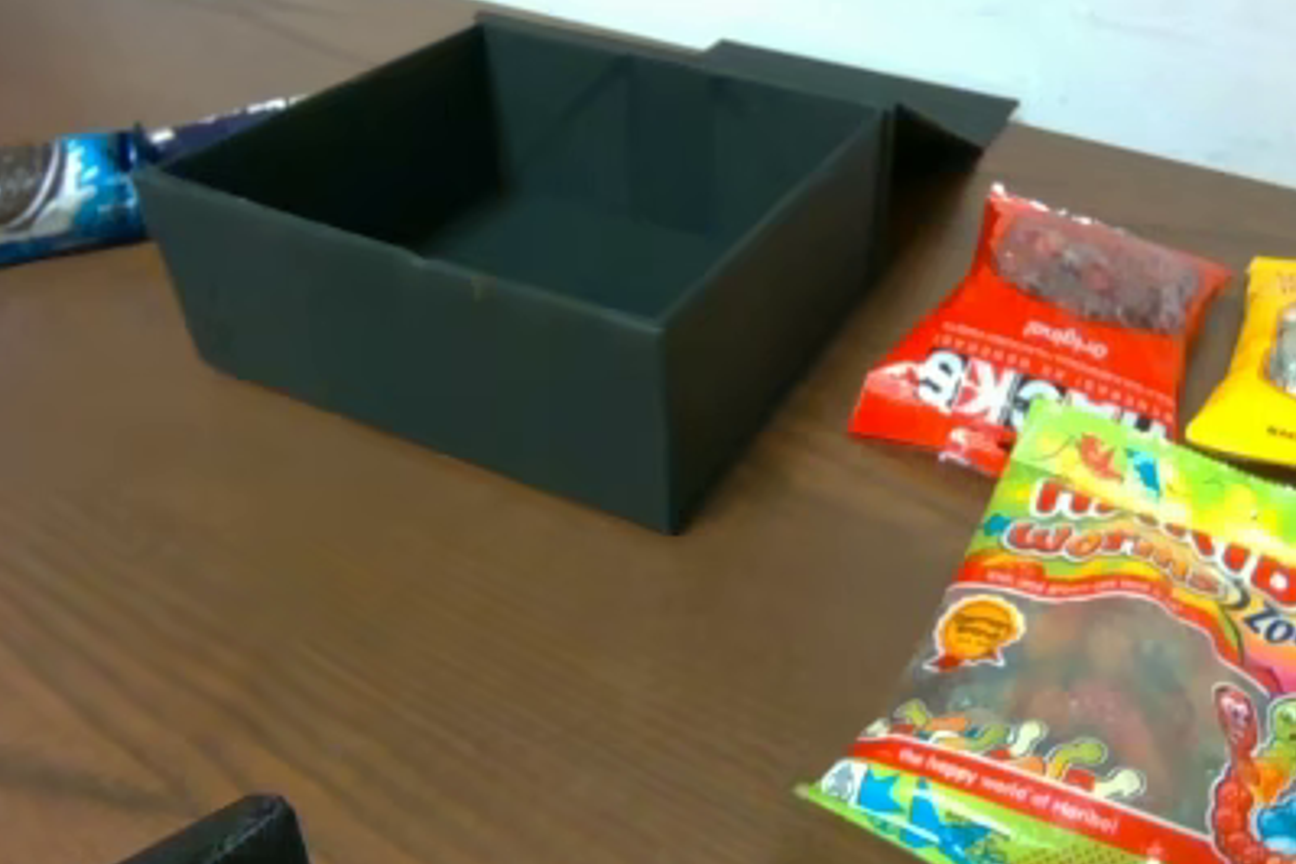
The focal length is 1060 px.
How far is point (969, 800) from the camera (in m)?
0.252
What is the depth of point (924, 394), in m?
0.372
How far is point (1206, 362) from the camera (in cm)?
42.6
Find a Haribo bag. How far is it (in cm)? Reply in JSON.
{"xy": [1174, 677], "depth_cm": 27.9}
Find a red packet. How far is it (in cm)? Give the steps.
Pixel: (1063, 323)
Opposite edges: (934, 312), (1176, 398)
Apparent span = √((1176 − 934)² + (398 − 312)²) = 257 px
Real span ≈ 9.2 cm
Depth = focal length × real span / apparent span = 1060 × 9.2 / 257 = 37.9 cm
